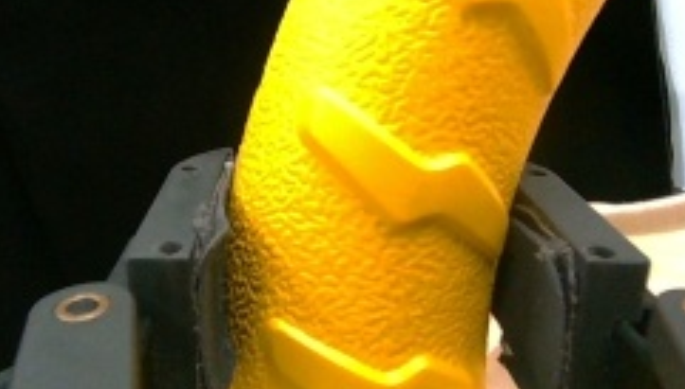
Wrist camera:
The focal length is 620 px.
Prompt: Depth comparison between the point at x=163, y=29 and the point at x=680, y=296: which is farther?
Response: Farther: the point at x=163, y=29

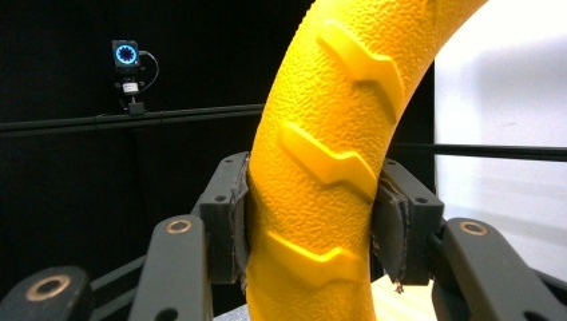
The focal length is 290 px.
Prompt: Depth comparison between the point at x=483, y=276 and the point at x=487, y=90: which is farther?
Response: Farther: the point at x=487, y=90

